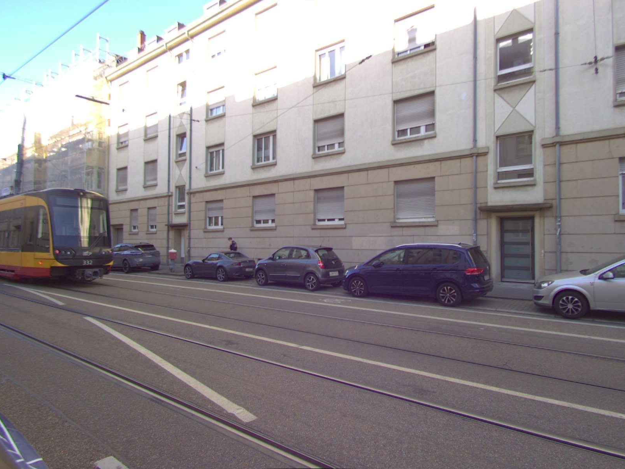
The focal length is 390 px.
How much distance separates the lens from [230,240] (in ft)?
68.2

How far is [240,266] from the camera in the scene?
16367mm

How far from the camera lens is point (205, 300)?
35.0 feet

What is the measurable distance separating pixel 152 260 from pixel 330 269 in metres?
12.6

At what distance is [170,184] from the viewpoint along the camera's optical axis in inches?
1015

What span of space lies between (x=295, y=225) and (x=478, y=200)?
8427mm

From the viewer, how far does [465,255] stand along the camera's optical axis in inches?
402

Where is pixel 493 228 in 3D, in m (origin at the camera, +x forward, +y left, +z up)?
(13.38, -6.21, 0.22)

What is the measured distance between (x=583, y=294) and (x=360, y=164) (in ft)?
32.4

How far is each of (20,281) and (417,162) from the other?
15203 millimetres

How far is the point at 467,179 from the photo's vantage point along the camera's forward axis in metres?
13.9

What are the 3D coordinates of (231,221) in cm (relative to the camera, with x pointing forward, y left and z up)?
(2183, 455, 69)

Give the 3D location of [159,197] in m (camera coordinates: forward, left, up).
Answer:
(26.30, 10.34, 2.39)

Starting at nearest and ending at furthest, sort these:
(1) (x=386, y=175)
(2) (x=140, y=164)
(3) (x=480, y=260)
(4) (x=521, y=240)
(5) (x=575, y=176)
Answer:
(3) (x=480, y=260) < (5) (x=575, y=176) < (4) (x=521, y=240) < (1) (x=386, y=175) < (2) (x=140, y=164)

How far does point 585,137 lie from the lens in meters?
11.7

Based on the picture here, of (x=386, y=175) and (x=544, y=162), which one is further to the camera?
(x=386, y=175)

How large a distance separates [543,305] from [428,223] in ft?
19.5

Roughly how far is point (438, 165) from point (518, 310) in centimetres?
657

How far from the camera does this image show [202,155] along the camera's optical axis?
930 inches

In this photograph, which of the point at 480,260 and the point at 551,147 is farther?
the point at 551,147

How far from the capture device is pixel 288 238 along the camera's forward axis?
19076mm

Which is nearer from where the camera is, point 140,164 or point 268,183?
point 268,183

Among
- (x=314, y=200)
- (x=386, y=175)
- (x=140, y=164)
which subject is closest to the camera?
(x=386, y=175)
